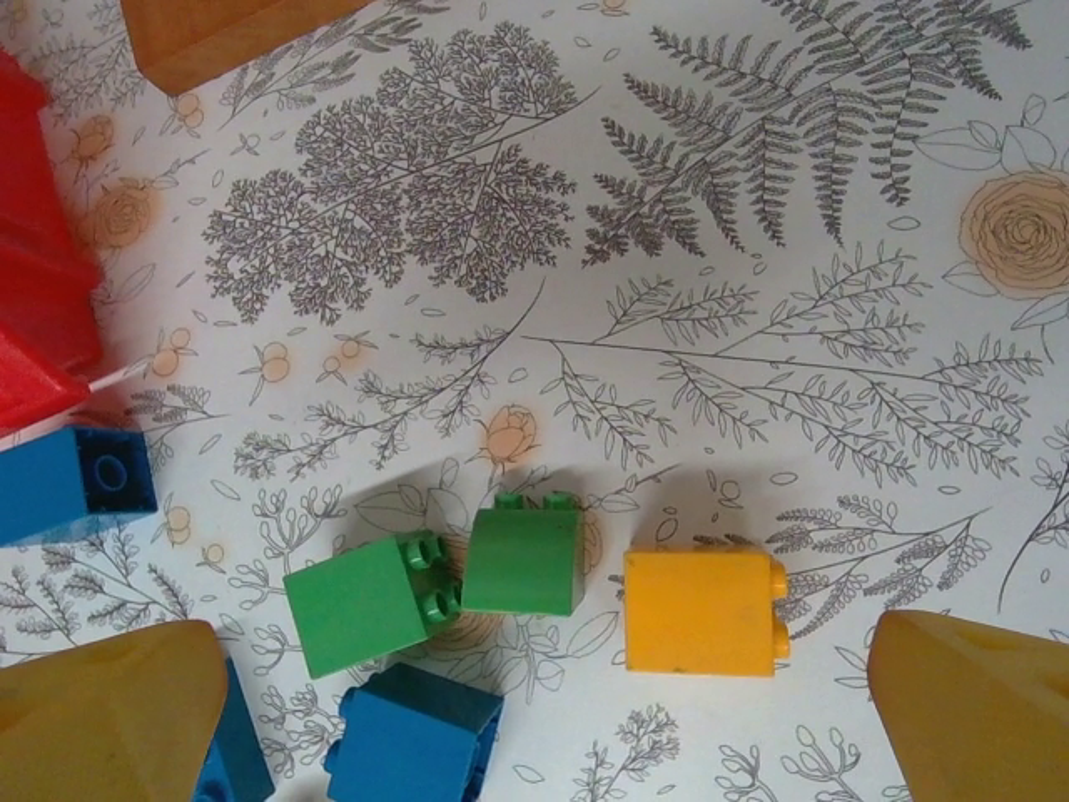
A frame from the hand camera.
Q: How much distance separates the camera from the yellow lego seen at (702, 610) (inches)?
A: 6.8 in.
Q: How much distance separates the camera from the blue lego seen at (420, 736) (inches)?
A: 7.1 in.
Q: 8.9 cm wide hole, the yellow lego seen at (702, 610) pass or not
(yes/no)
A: Yes.
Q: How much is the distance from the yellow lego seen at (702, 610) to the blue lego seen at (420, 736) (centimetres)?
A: 8.6 cm.
